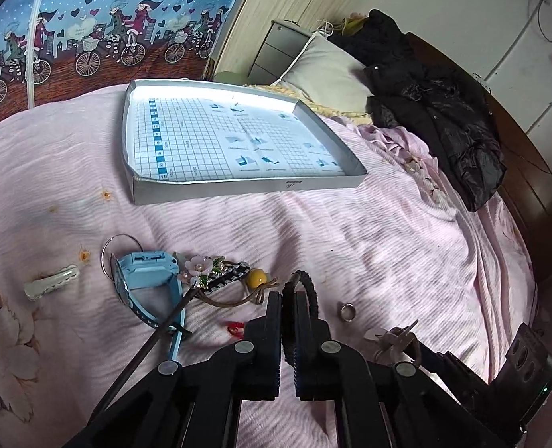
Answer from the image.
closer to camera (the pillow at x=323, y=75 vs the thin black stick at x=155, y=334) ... thin black stick
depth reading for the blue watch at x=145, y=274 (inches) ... 7
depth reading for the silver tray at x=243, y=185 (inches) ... 10
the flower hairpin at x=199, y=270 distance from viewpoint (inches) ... 8
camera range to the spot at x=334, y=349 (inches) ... 3
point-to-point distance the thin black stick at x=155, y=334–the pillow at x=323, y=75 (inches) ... 33
